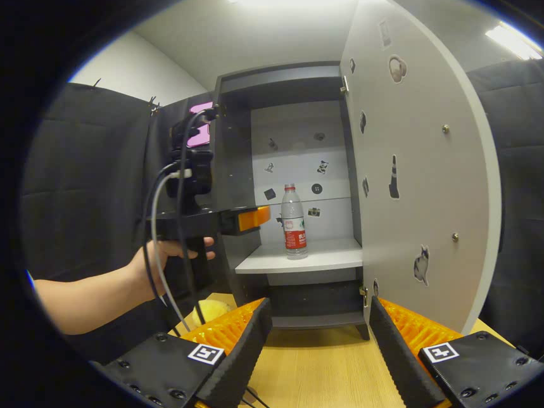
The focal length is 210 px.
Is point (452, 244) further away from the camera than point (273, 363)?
No

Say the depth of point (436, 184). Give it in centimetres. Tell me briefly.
About 12.6 centimeters from the camera.

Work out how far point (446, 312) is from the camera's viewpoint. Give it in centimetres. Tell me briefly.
About 9.7 centimeters from the camera.

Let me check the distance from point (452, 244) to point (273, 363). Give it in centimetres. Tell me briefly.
roughly 60.5 centimeters

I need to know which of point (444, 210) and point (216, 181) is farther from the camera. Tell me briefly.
Point (216, 181) is deeper.

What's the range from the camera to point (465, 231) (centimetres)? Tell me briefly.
I'd say 9.0 centimeters.

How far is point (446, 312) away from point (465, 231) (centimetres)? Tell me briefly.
I get 8.5 centimeters.

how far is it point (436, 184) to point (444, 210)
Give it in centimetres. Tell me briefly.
I get 2.7 centimeters.

